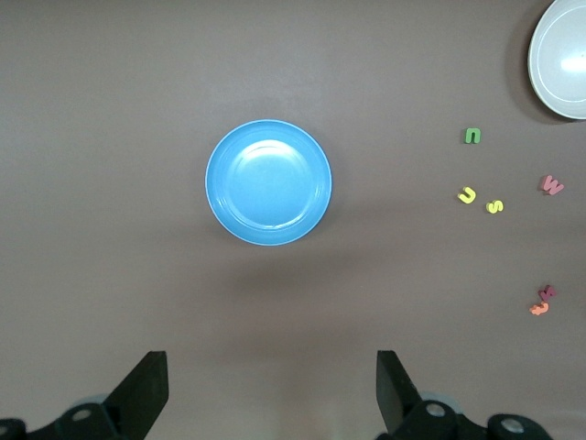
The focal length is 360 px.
The gap between the jaw tips and the blue plate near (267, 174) is about 43.2 cm.
